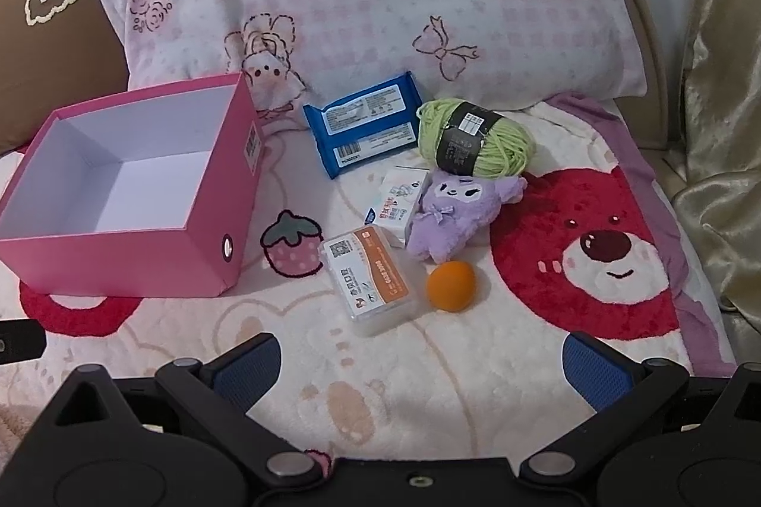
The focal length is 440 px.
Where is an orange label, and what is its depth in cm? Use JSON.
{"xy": [373, 282], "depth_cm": 35.9}
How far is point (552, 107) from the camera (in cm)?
50.9
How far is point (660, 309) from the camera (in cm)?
36.0
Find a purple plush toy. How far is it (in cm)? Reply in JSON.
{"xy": [456, 211], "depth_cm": 39.2}
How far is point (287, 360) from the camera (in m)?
0.35
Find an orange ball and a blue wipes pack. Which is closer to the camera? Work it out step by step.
Orange ball: pixel (451, 287), depth ≈ 36.4 cm
Blue wipes pack: pixel (367, 125), depth ≈ 46.8 cm
Depths: 36.4 < 46.8
Closer: orange ball
